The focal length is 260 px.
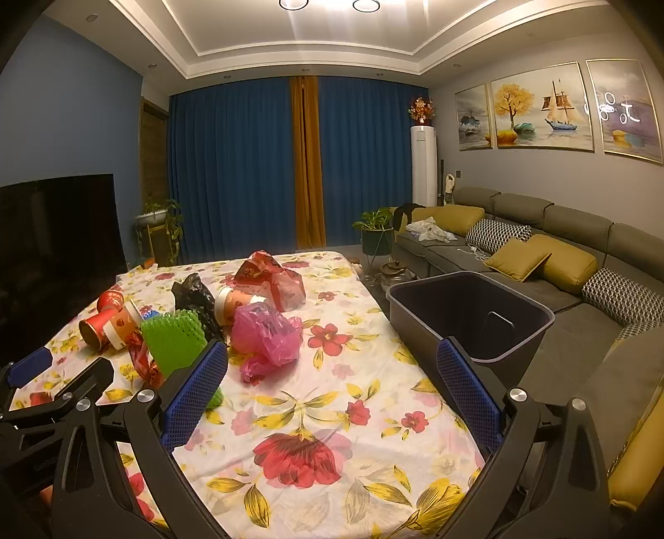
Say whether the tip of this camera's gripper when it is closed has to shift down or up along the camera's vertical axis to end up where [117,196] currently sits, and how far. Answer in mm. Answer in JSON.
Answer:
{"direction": "up", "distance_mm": 670}

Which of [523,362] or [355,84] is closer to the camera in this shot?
[523,362]

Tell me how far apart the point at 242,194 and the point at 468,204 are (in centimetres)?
267.7

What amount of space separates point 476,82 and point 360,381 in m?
3.312

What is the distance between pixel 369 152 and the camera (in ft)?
10.158

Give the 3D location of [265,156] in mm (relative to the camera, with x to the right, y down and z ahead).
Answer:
(-801, -1429, 2905)

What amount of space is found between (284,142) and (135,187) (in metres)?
1.843

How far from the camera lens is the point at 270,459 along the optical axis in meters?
0.192

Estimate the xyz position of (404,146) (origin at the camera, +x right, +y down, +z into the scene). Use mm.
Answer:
(1011, -1720, 3133)

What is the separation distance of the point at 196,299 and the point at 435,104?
12.812ft

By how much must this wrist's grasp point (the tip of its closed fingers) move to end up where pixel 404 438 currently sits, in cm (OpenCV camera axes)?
(7.3, 12.9, 8.0)

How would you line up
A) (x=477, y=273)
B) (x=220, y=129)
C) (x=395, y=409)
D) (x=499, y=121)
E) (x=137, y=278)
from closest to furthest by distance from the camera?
(x=395, y=409), (x=477, y=273), (x=137, y=278), (x=499, y=121), (x=220, y=129)

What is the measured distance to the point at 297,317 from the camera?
1.368 feet

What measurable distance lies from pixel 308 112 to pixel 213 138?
124.4 centimetres

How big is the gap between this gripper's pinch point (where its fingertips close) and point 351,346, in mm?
248

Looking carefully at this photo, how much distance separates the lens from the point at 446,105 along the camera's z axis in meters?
2.667

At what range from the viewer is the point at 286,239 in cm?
326.3

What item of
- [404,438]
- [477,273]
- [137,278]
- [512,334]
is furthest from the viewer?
[137,278]

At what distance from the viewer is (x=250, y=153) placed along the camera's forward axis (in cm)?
285.0

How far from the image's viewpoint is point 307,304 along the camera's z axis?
0.499 m

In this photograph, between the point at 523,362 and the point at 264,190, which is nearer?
the point at 523,362

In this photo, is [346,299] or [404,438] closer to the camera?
[404,438]

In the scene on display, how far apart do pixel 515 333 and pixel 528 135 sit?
2370 mm

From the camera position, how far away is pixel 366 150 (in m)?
3.086

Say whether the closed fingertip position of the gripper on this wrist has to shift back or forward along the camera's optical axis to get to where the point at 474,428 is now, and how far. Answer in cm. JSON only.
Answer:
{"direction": "back", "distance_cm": 6.4}

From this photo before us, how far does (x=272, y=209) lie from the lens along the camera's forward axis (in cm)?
311.8

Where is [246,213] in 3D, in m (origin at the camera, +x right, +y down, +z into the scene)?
(-1.050, -0.732, 3.065)
